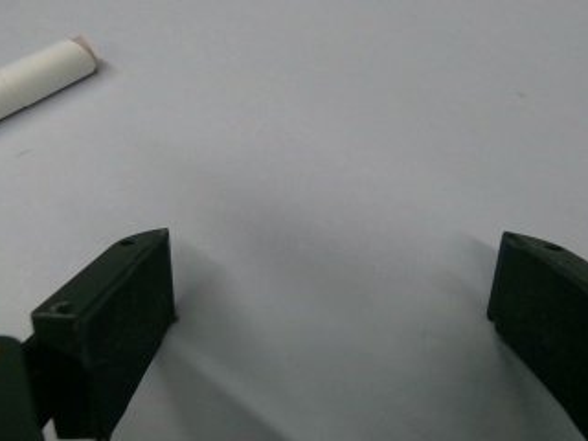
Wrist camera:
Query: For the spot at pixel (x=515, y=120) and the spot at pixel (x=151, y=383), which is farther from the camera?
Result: the spot at pixel (x=515, y=120)
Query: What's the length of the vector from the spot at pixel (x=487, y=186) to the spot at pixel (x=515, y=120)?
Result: roughly 31 mm
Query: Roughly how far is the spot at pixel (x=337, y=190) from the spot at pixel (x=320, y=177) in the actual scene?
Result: roughly 7 mm
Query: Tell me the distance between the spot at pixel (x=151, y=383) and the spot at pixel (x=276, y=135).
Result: roughly 79 mm
